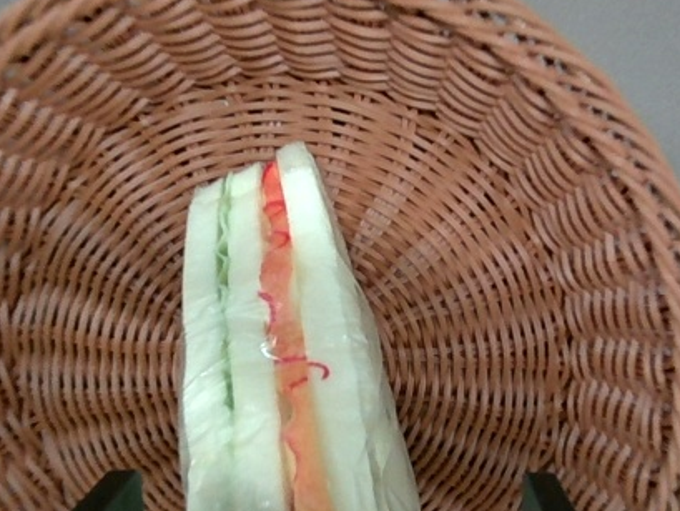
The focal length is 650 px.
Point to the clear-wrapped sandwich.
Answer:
(285, 435)

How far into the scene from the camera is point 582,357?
0.243m

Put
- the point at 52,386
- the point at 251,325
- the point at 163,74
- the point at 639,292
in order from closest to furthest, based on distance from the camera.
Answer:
the point at 251,325, the point at 639,292, the point at 163,74, the point at 52,386

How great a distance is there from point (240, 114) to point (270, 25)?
0.124ft

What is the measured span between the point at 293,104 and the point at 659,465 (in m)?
0.182

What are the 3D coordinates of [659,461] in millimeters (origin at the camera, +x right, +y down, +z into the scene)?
(109, 70, 209)

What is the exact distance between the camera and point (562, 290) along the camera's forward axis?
24.9 centimetres

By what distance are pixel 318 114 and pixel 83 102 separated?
81 mm

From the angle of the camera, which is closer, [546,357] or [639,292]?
[639,292]

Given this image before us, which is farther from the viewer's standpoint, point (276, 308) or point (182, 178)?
point (182, 178)

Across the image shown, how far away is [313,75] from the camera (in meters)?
0.240

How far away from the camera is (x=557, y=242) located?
242 mm

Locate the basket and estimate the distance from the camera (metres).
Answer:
(547, 285), 0.247 metres

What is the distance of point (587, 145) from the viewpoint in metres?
0.201

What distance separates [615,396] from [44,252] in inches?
8.75

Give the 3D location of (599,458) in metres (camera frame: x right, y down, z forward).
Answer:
(0.097, 0.076, 0.233)

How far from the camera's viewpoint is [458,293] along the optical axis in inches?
9.60

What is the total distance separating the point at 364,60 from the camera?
22.7 cm

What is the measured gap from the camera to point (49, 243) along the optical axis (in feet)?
0.836
